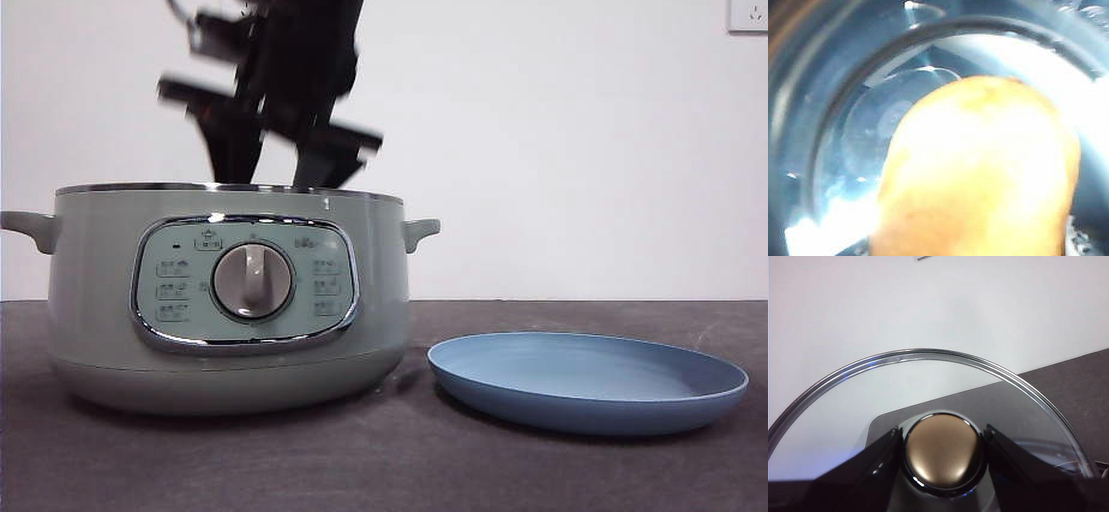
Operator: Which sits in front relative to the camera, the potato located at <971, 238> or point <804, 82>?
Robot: Should be the potato located at <971, 238>.
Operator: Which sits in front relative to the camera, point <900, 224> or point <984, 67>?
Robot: Should be point <900, 224>.
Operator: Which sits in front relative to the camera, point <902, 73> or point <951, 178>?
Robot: Should be point <951, 178>.
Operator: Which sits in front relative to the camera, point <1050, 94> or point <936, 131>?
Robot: Should be point <936, 131>.
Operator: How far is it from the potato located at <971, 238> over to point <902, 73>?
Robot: About 11.2 cm apart.
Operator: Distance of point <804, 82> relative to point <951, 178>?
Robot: Approximately 9.6 cm.
